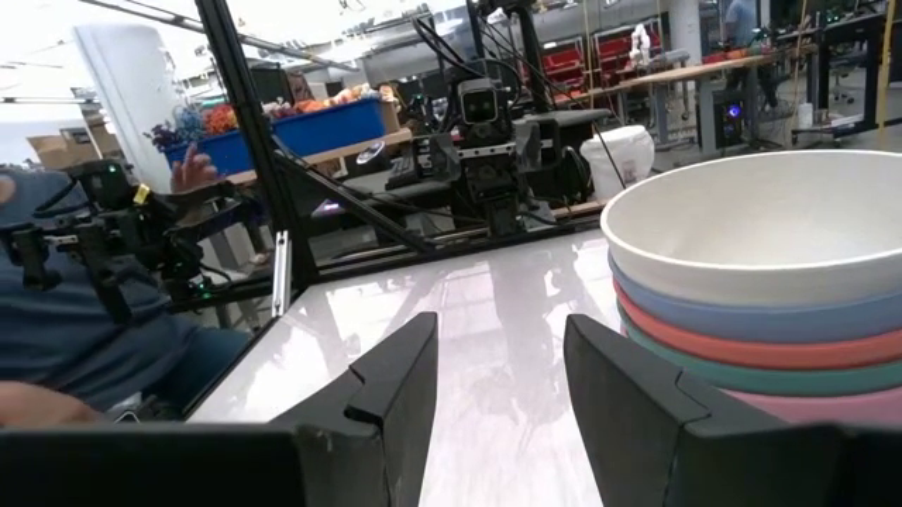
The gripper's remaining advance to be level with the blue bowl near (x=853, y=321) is 56mm.
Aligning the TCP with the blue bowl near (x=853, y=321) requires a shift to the right.
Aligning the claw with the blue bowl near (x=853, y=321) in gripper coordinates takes 142mm to the right and 29mm down.
